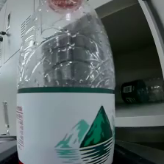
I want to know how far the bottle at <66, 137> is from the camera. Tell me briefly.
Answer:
Maybe 5.2 cm.
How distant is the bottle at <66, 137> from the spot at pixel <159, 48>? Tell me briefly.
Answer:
Looks like 16.0 cm.
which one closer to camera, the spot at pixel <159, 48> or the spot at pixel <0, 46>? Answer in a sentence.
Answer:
The spot at pixel <159, 48> is nearer.
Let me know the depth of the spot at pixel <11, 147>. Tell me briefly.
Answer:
6.4 cm.
